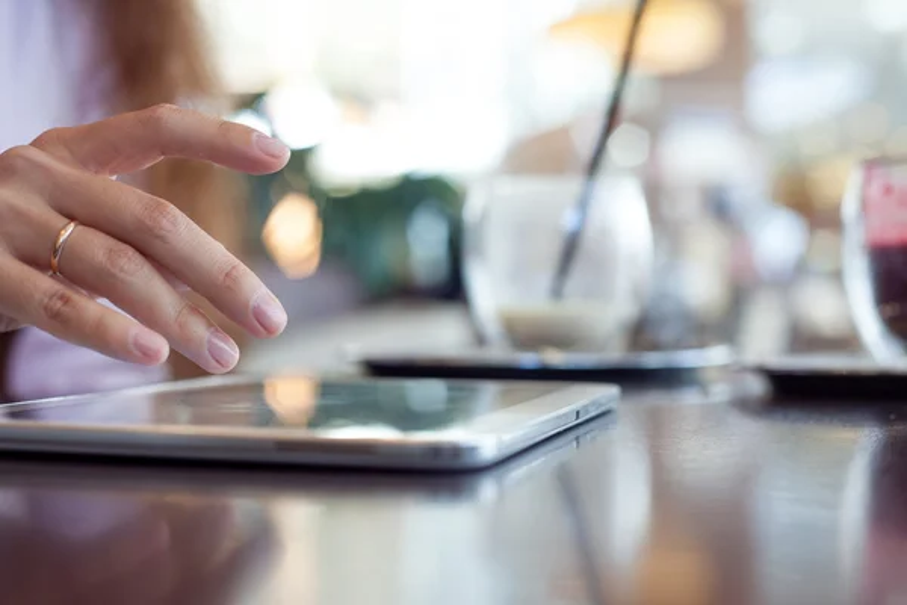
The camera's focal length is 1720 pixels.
[request] Can I get the width of the glass cup at 532,260 (cm)? Number only.
[reply] 8.2
[request] The gold ring, length end to end (cm)? Number only.
[reply] 1.7
[request] Estimate how far from the lens the glass cup at 532,260 is. (Unit: cm) Number only.
[reply] 81.6
[request] What is the distance between the camera and the gold ring (cm)? Number only.
[reply] 53.1
